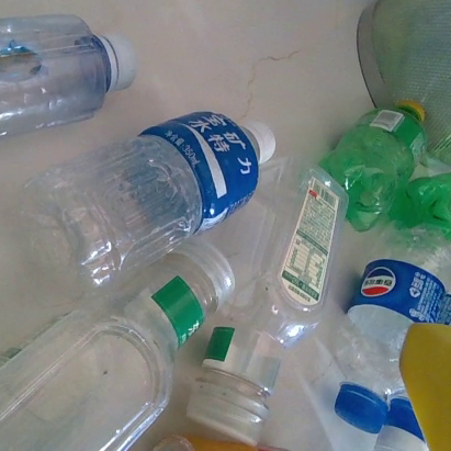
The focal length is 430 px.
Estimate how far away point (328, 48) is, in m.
0.414
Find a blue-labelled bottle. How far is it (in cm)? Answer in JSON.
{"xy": [109, 210], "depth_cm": 18.2}
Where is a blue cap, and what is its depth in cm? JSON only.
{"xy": [360, 406], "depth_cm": 27.4}
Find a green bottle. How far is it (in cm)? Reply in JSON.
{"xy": [375, 157], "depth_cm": 31.4}
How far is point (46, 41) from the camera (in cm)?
20.0
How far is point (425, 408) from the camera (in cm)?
8.6
